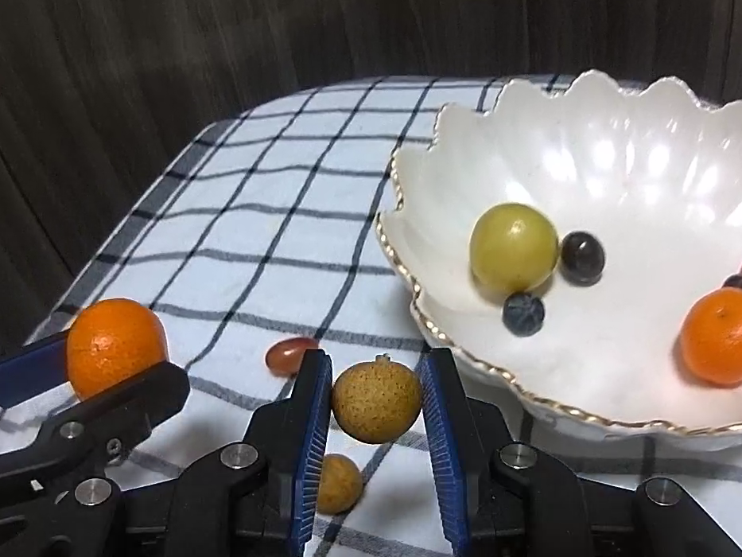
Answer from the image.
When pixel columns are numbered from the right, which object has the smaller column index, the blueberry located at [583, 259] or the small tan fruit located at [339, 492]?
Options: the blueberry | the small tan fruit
the blueberry

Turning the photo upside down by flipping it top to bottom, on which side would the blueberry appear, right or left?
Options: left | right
right

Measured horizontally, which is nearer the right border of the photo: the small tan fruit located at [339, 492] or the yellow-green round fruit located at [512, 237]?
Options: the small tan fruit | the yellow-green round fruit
the yellow-green round fruit

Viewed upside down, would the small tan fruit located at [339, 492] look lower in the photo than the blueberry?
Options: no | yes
no

